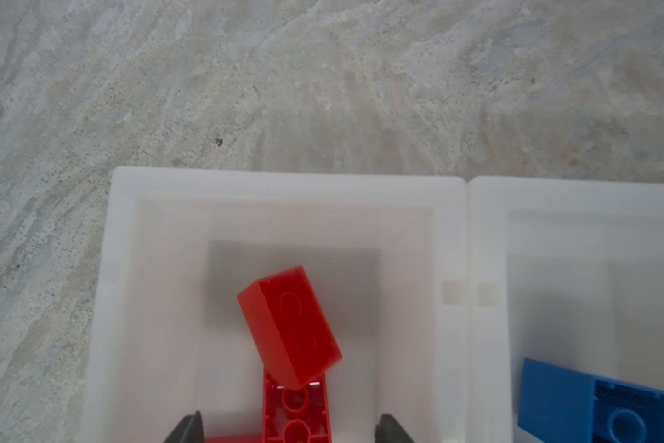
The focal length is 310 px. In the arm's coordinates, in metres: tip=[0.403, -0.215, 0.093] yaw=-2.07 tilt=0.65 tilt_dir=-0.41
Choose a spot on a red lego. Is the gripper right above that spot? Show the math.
Red lego: at (287, 325)
Going straight down, the gripper lands at: (295, 394)
Error right in the image ≈ -0.003 m
Error up in the image ≈ 0.027 m
Image right, in the arm's axes = (cos(yaw), sin(yaw)) = (cos(-2.07), sin(-2.07)) = (-0.479, -0.878)
Image up, in the arm's axes = (-sin(yaw), cos(yaw)) = (0.878, -0.479)
Move = error right × image right + error up × image up = -0.003 × (-0.479, -0.878) + 0.027 × (0.878, -0.479) = (0.025, -0.010) m
New position = tip + move = (0.403, -0.215) + (0.025, -0.010) = (0.428, -0.225) m
Distance to move = √(0.025² + (-0.010)²) = 0.027 m
Lined up (within 0.02 m)? 0.027 ≥ 0.02, so no
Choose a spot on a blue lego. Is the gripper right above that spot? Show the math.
Blue lego: at (609, 422)
Going straight down, the gripper lands at: (295, 394)
Error right in the image ≈ 0.121 m
Error up in the image ≈ -0.007 m
Image right, in the arm's axes = (cos(yaw), sin(yaw)) = (cos(-2.07), sin(-2.07)) = (-0.479, -0.878)
Image up, in the arm's axes = (-sin(yaw), cos(yaw)) = (0.878, -0.479)
Move = error right × image right + error up × image up = 0.121 × (-0.479, -0.878) + (-0.007) × (0.878, -0.479) = (-0.064, -0.103) m
New position = tip + move = (0.403, -0.215) + (-0.064, -0.103) = (0.339, -0.318) m
Distance to move = √((-0.064)² + (-0.103)²) = 0.121 m
Lined up (within 0.02 m)? 0.121 ≥ 0.02, so no
